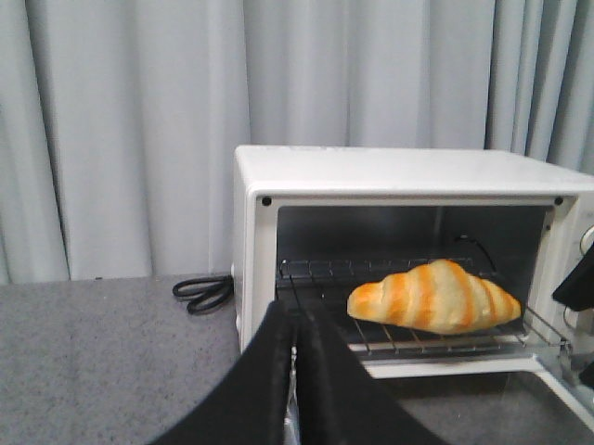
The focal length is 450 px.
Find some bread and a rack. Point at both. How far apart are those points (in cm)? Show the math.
Bread: at (438, 298), depth ~ 39.1 cm
Rack: at (327, 280), depth ~ 60.4 cm
Difference across the image ~ 8.4 cm
Depth difference = 60.4 - 39.1 = 21.3 cm
Straight-line distance = sqrt(difference across the image**2 + depth difference**2) = sqrt(8.4**2 + 21.3**2) = 22.9 cm
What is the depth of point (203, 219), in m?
0.651
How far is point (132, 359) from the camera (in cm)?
47.0
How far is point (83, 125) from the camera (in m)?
0.570
